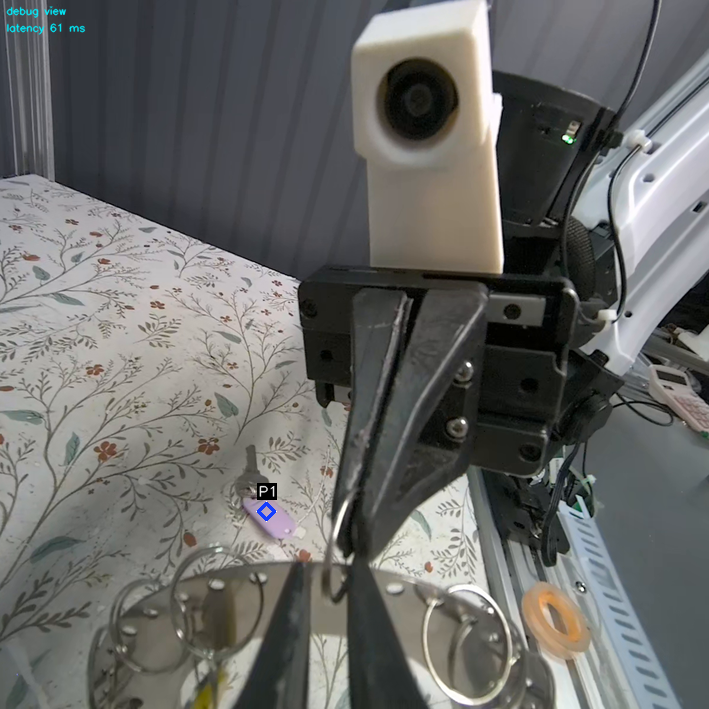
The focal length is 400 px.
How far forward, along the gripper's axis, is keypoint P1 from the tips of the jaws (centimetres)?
about 15.7cm
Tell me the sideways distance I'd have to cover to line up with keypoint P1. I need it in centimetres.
left 4.3cm
